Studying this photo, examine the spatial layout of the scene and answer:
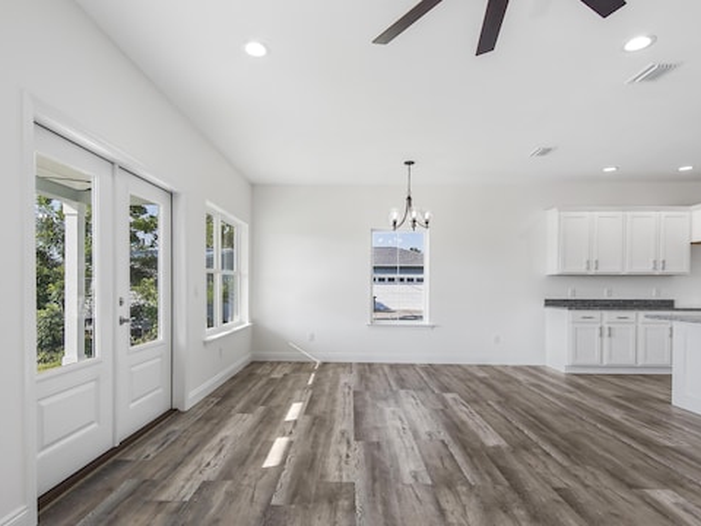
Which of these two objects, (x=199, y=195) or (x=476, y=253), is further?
(x=476, y=253)

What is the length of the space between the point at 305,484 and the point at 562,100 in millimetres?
3401

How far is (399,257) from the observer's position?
6035mm

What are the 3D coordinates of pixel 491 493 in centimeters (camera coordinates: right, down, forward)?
(82, 133, 228)

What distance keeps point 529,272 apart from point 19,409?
590cm

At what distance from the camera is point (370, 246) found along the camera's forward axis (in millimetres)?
5903

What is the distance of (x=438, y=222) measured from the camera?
592cm

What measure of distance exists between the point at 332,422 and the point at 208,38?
300cm

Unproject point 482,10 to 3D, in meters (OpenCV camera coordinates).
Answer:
(0.70, -1.34, 2.09)

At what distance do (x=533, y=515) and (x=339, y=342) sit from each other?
3.96 meters

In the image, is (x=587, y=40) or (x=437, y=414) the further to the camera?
(x=437, y=414)

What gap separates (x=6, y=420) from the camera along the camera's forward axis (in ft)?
5.58

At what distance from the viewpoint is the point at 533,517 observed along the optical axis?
205cm

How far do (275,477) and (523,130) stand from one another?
3662 mm

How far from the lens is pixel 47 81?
1.92 metres

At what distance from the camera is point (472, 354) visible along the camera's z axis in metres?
5.85

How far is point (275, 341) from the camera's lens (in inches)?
230

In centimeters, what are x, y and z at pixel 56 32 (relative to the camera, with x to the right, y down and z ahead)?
(-152, -119, 197)

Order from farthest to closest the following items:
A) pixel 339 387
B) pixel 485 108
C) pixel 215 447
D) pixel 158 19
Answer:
pixel 339 387, pixel 485 108, pixel 215 447, pixel 158 19

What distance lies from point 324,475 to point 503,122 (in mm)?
3268

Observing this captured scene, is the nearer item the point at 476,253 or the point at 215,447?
the point at 215,447

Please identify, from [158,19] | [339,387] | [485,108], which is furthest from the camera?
[339,387]

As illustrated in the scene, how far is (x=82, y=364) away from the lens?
2.35 m
